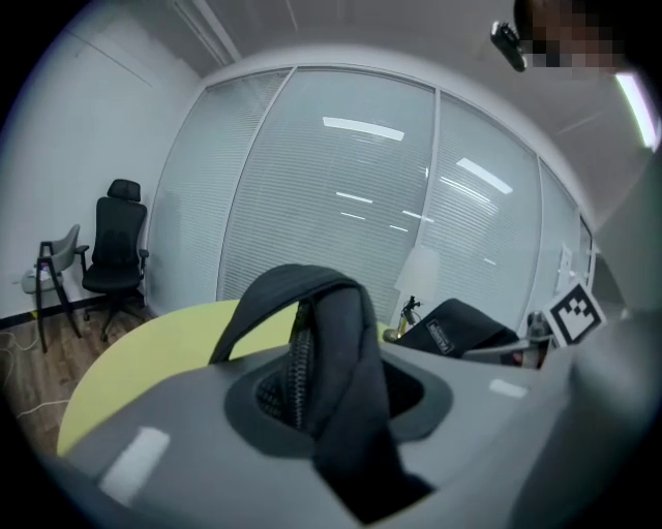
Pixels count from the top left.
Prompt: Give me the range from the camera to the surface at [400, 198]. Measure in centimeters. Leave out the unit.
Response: 76.2

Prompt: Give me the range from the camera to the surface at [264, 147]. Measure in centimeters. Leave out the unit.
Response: 81.1

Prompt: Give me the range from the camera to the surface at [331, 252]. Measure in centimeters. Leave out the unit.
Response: 81.3

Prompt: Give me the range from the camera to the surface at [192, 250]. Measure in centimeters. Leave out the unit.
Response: 90.8

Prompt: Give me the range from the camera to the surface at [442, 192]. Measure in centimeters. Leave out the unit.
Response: 73.6

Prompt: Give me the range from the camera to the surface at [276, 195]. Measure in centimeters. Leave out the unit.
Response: 82.2

